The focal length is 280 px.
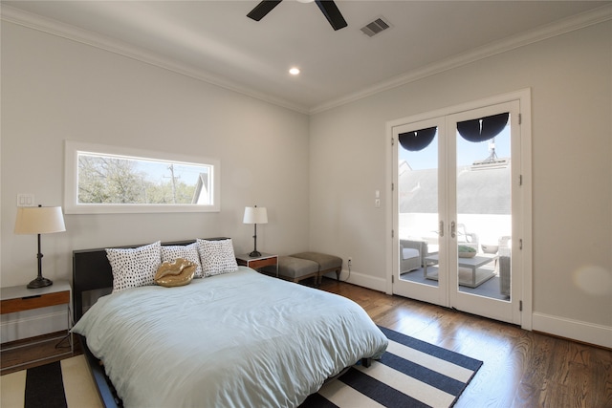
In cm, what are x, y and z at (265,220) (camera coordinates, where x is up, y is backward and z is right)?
(-24, -403, -59)

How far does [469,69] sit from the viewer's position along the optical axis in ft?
10.9

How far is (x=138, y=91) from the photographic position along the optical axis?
10.8 ft

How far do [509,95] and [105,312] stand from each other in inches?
173

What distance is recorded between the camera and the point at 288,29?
9.35 feet

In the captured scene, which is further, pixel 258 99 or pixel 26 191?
pixel 258 99

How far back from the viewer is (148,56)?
331cm

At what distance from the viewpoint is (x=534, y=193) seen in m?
2.88

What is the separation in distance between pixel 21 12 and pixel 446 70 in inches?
178

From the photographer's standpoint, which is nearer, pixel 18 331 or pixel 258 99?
pixel 18 331

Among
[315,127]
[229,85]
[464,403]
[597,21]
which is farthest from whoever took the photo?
[315,127]

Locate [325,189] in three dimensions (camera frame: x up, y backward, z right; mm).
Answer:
(257, -4961, 351)

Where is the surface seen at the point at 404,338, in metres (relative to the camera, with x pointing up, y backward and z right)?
(-1.32, -2.72, 0.96)

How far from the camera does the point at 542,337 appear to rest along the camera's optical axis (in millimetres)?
2727

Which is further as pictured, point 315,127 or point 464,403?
point 315,127

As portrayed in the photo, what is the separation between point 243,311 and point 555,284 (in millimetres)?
3039

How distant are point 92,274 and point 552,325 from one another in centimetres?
460

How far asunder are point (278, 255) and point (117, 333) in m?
2.99

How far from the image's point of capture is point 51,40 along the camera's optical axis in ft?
9.10

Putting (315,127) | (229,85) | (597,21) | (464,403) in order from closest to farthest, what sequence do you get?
(464,403)
(597,21)
(229,85)
(315,127)

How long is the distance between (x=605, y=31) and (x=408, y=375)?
11.5 ft

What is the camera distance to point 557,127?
277 cm

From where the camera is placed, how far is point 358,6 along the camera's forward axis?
8.24 feet
